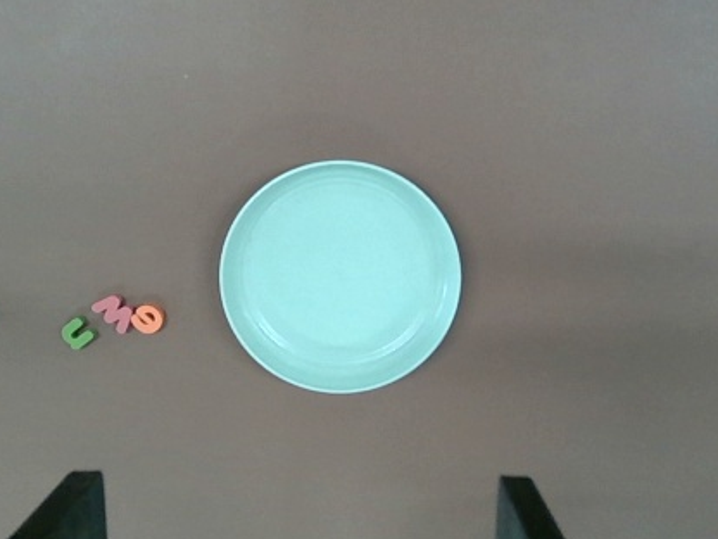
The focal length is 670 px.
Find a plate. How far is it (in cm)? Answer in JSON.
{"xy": [340, 270], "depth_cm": 56.8}
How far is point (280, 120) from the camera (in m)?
0.543
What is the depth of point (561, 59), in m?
0.529
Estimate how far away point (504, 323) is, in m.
0.580
